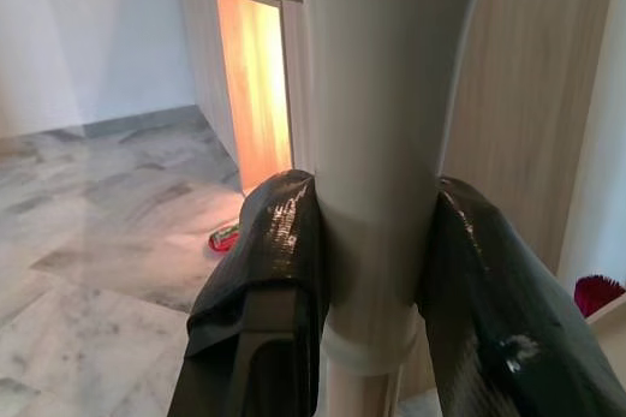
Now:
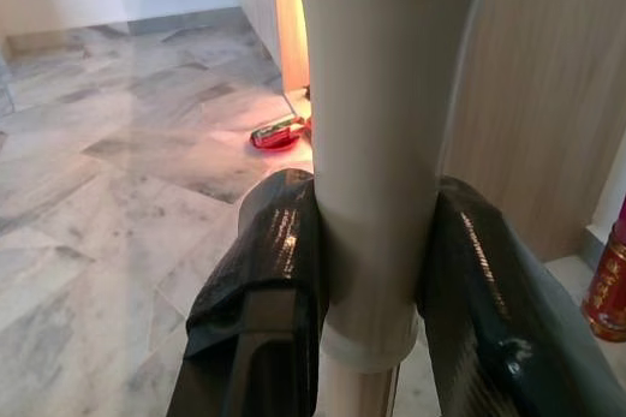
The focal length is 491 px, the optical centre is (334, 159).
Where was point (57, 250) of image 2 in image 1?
out of view
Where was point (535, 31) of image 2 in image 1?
[471, 137]
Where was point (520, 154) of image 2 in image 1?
hidden
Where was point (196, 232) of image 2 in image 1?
[153, 349]
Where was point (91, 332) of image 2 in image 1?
out of view
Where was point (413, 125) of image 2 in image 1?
on the gripper
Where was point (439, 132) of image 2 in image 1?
on the gripper
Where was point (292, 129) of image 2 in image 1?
hidden
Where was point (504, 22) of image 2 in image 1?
hidden
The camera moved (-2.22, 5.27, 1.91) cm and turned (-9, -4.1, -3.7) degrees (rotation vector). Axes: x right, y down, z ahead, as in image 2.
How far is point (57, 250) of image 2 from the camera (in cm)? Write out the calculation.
In image 1: out of view, so can't triangulate
Depth by eye ~ 117.4 cm
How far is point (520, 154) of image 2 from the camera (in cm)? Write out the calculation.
In image 1: hidden, so can't triangulate
Depth by eye ~ 88.4 cm
